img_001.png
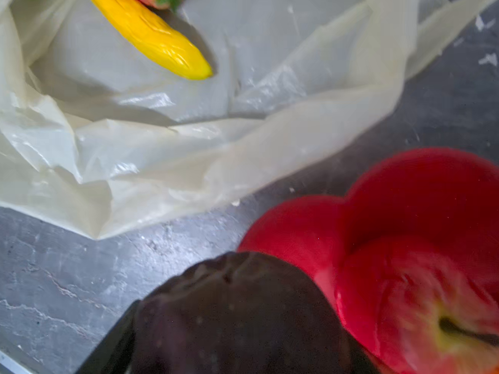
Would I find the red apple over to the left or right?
right
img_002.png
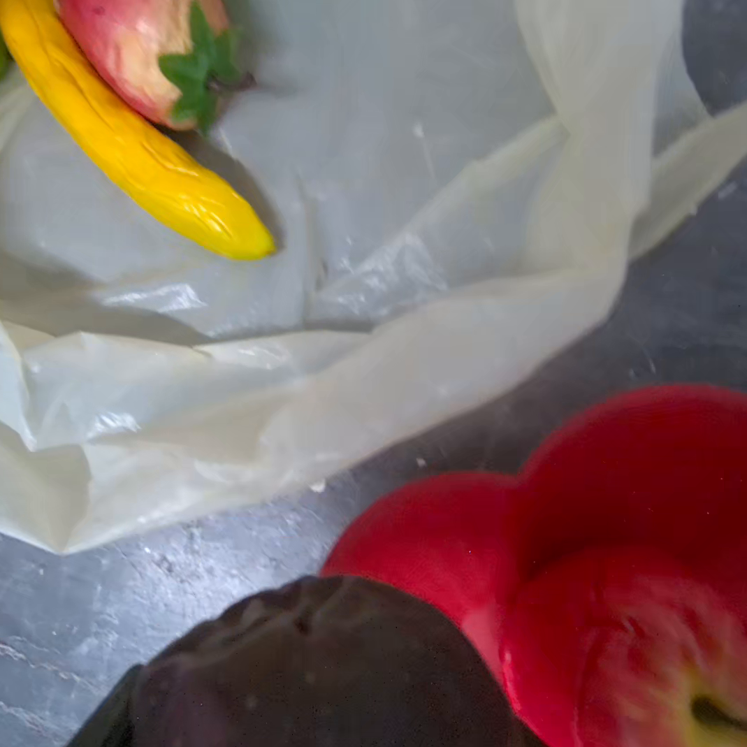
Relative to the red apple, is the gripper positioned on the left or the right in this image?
left
